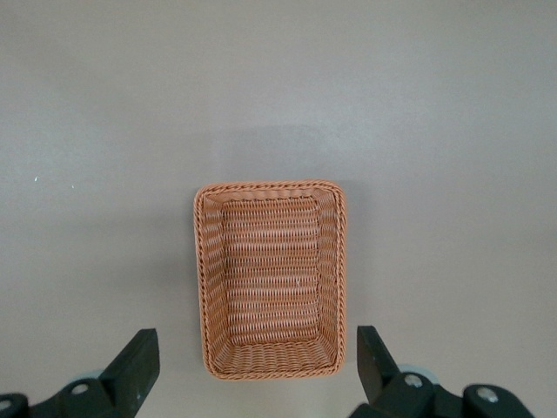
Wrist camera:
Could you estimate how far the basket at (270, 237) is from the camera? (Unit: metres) Its depth is about 0.601 metres.
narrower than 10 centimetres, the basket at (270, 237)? No
